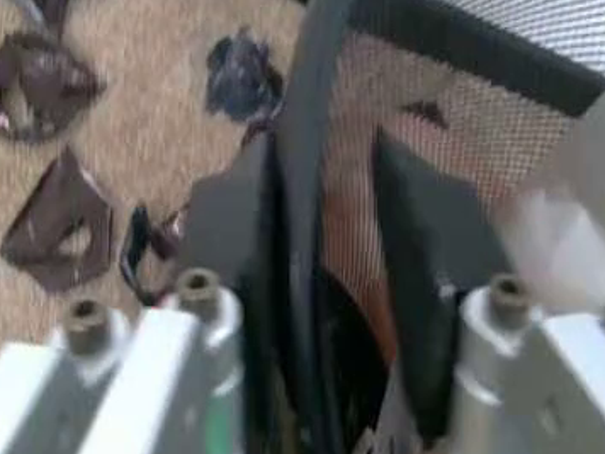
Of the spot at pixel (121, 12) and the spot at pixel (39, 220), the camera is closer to the spot at pixel (39, 220).
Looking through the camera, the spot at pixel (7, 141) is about 35.6 centimeters away.
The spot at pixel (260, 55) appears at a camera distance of 44.1 centimeters.
